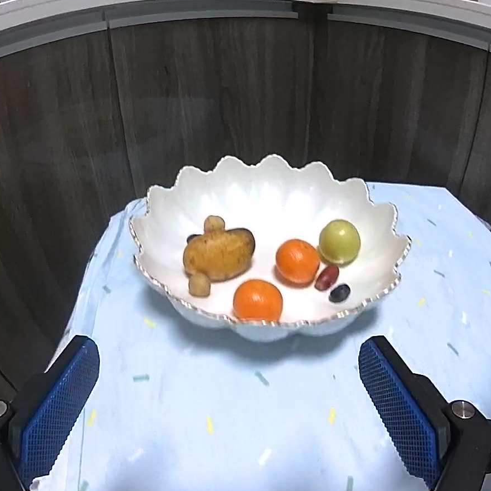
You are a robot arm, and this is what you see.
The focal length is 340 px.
<question>Length of the brown potato at pixel 221,254 (longest side)?</question>
<answer>7.3 cm</answer>
<question>Does the brown potato at pixel 221,254 fit in 2 cm of space side to side? True or false?</question>
<answer>False</answer>
<question>How far away from the viewer does the white scalloped bowl sit?</question>
<answer>44.4 cm</answer>
<question>The light blue cloth — depth?</question>
<answer>20.8 cm</answer>
